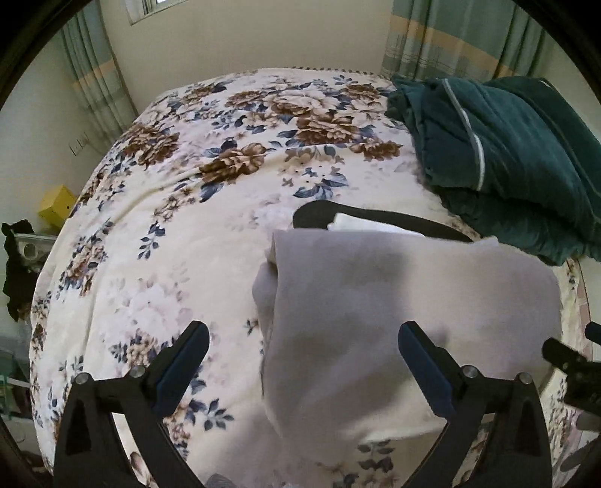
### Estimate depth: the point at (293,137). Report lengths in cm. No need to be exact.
47 cm

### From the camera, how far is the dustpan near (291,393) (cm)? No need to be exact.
I'd need a view that shows the dustpan, and this one doesn't.

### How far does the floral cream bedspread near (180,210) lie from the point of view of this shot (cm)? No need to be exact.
38 cm

